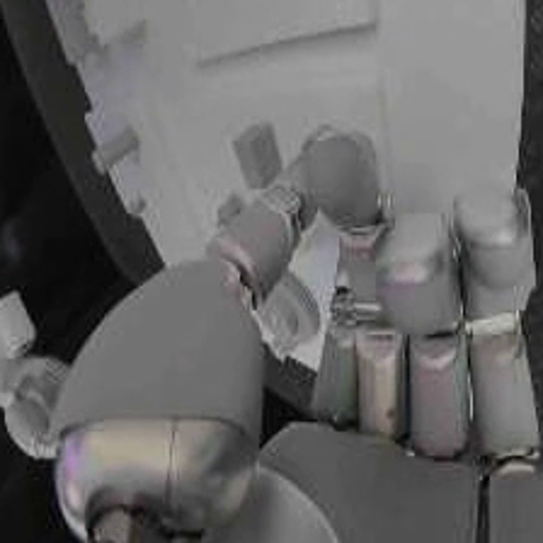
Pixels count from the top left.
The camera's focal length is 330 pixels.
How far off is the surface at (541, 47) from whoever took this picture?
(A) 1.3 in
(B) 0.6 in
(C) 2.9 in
C
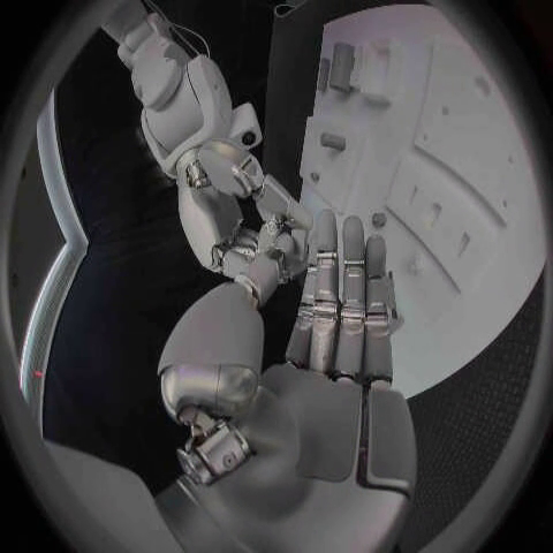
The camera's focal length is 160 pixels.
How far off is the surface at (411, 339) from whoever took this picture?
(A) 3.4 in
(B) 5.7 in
B
